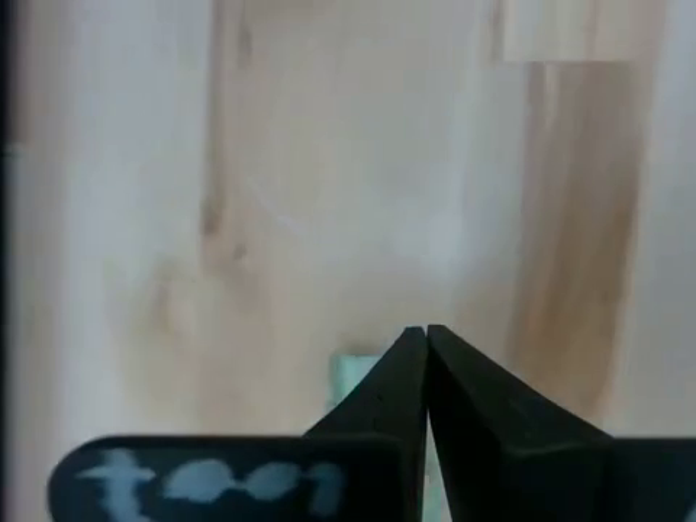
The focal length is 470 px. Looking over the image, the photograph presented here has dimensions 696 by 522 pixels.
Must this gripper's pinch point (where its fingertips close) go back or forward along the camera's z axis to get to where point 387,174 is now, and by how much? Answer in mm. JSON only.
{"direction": "forward", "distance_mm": 25}

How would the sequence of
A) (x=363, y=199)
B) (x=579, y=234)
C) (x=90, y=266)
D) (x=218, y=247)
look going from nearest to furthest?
(x=579, y=234)
(x=363, y=199)
(x=218, y=247)
(x=90, y=266)

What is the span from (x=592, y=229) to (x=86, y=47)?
0.179m

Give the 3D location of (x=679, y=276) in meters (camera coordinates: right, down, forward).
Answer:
(0.080, 0.004, 0.106)

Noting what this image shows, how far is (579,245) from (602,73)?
0.140ft

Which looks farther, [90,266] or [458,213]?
[90,266]

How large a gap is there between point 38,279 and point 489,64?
7.16 inches

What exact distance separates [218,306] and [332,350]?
0.043 metres

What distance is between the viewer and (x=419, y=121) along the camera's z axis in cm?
12.9

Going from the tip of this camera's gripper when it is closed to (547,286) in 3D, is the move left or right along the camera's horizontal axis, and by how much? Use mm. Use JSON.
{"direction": "right", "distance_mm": 33}

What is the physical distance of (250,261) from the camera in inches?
6.03

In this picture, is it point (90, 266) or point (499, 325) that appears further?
point (90, 266)

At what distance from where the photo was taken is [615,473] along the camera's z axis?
0.034m

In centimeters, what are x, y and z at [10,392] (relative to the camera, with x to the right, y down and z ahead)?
(-13.8, 5.4, 20.2)

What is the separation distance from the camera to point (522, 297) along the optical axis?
4.76 inches

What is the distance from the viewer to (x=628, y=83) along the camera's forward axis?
0.108m

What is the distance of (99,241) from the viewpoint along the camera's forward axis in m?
0.178

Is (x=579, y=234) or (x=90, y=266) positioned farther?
(x=90, y=266)

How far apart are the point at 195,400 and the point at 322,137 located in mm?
99

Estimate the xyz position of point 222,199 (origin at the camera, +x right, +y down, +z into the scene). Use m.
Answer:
(-0.040, -0.020, 0.156)

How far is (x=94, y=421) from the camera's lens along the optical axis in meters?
0.185

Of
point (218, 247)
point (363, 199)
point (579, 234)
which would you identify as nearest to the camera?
point (579, 234)

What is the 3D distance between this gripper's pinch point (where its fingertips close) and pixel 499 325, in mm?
27

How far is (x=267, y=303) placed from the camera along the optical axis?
15.2cm

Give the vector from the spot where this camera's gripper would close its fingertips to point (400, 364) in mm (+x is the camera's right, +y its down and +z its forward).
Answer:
(-10, -2, -26)

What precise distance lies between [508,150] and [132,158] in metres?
0.127

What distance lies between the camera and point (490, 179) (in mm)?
122
